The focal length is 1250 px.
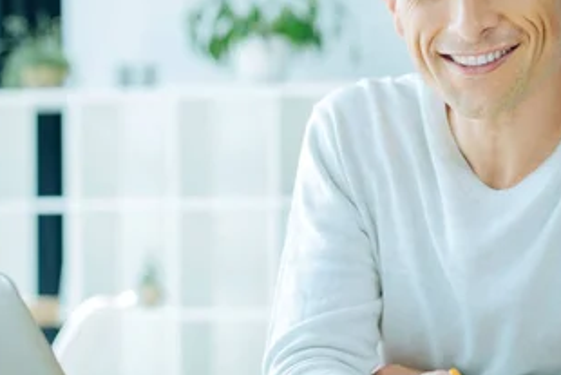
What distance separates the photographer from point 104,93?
4625mm

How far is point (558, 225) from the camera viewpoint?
141cm

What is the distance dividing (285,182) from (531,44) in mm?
3159

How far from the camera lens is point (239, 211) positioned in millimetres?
4695

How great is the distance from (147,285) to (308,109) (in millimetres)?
863

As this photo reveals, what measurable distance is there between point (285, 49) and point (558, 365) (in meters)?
3.22

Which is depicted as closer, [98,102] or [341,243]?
[341,243]

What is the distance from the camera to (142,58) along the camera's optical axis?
17.0ft

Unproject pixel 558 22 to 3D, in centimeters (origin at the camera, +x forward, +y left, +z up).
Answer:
(143, -32, 19)

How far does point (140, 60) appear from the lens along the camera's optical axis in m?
5.19

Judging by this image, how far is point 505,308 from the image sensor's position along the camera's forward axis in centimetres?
142

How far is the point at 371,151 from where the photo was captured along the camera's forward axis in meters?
1.53

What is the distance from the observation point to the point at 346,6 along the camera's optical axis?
16.1ft

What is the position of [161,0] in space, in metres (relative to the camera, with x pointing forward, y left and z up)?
(5.15, 0.48, 0.76)

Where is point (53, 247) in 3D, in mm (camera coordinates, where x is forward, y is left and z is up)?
(5185, 923, -243)

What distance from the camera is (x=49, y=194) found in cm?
509

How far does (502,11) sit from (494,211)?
0.24 m

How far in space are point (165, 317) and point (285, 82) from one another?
3.13ft

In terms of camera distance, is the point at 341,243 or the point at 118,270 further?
the point at 118,270

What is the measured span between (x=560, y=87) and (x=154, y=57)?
380cm
